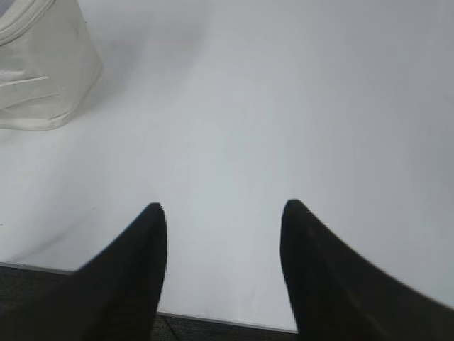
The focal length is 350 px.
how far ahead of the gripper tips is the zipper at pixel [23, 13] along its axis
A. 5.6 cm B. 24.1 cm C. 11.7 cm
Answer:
B
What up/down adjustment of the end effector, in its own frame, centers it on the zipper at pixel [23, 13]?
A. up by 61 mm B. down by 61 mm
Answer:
A
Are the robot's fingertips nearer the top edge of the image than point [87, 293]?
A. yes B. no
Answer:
A
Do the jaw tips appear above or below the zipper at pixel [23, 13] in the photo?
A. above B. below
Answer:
B
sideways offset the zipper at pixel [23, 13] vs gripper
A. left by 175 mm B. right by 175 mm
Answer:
A
